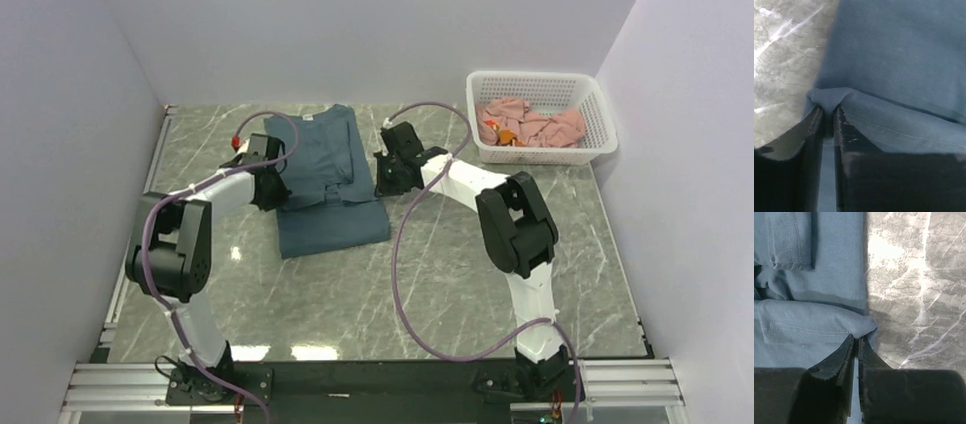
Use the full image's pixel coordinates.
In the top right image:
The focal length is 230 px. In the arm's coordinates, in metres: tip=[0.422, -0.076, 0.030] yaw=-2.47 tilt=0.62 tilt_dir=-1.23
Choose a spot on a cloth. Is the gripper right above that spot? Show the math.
Cloth: at (925, 28)
Where the gripper would land: (829, 109)
Error right in the picture ~ 0.070 m
Error up in the picture ~ 0.051 m
Picture right, in the arm's axes = (cos(yaw), sin(yaw)) = (cos(-2.47), sin(-2.47)) = (-0.783, -0.622)
Picture up, in the arm's axes = (-sin(yaw), cos(yaw)) = (0.622, -0.783)
Move = error right * picture right + error up * picture up = 0.070 * (-0.783, -0.622) + 0.051 * (0.622, -0.783) = (-0.023, -0.083) m
Goal = tip + move = (0.422, -0.076) + (-0.023, -0.083) = (0.399, -0.159) m
Distance to move = sqrt((-0.023)**2 + (-0.083)**2) = 0.086 m
Lined up (within 0.02 m)? 0.086 >= 0.02, so no
